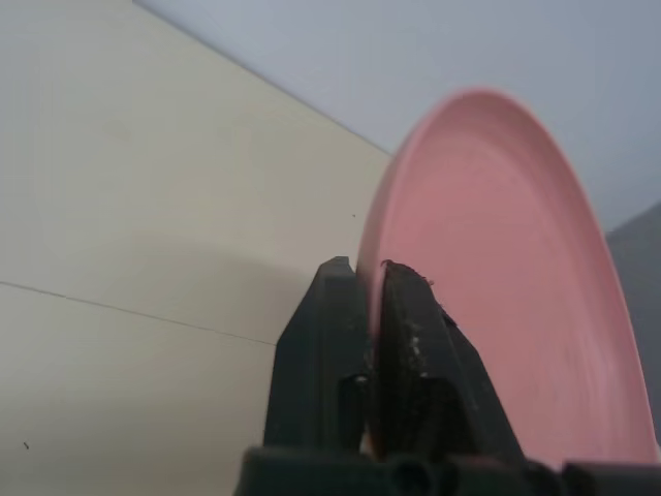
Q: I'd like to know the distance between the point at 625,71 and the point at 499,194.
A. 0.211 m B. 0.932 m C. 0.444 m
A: C
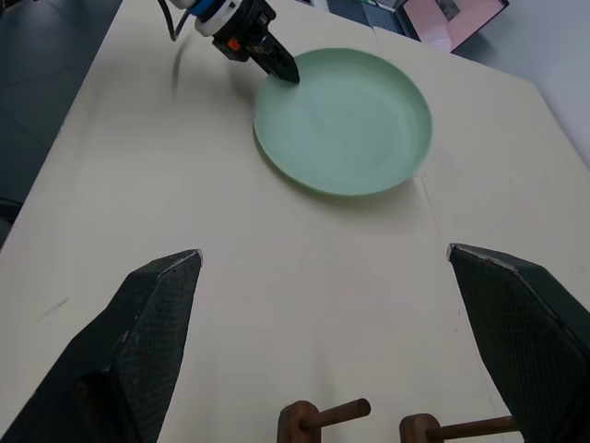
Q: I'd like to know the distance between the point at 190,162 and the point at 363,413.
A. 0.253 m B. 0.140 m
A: A
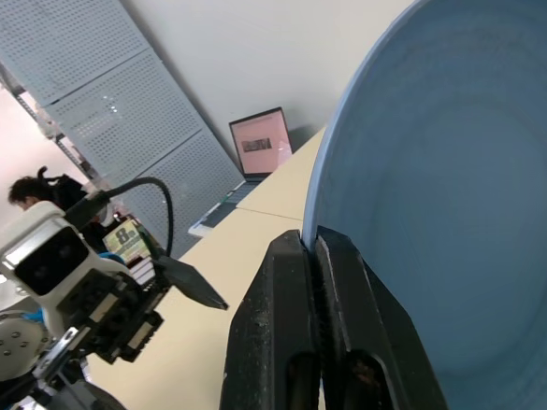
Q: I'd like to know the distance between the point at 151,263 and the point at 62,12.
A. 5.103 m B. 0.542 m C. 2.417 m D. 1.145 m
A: D
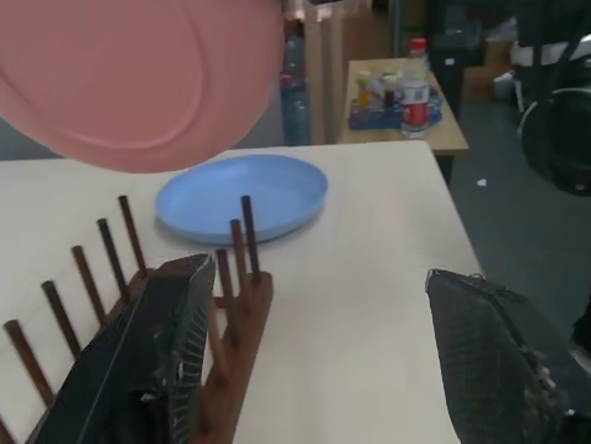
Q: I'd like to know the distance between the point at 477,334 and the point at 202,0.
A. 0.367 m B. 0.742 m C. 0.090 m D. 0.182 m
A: D
